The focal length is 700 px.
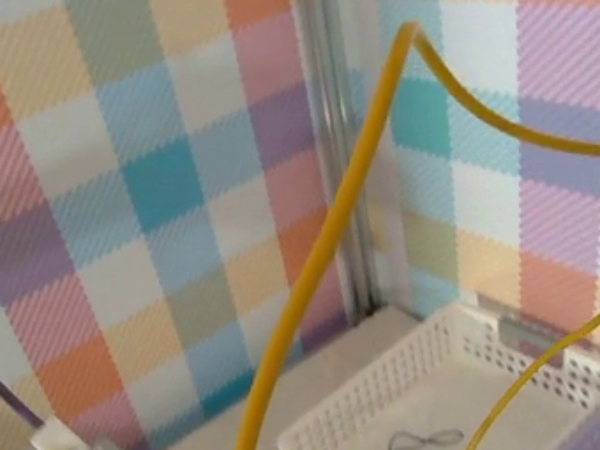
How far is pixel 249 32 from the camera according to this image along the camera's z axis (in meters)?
0.795

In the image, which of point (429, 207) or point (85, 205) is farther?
point (429, 207)

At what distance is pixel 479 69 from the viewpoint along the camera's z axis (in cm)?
71.1

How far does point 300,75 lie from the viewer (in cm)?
85.9

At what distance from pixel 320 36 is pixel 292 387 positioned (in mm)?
432

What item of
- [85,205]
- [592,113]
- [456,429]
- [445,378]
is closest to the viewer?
[592,113]

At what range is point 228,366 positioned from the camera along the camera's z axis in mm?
922

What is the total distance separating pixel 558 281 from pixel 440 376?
0.185m

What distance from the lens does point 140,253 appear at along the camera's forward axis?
78.3cm

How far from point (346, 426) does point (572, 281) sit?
11.06 inches

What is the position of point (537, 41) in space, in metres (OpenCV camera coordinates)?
(0.209, -0.162, 0.649)

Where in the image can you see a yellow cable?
[297,302]

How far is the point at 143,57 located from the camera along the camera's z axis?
2.364ft

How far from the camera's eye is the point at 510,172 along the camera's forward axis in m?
0.738

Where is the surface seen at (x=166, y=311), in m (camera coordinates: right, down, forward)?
(-0.163, 0.106, 0.830)

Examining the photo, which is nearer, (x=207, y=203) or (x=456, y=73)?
(x=456, y=73)

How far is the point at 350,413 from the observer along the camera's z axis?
76.4cm

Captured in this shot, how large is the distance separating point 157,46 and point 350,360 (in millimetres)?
460
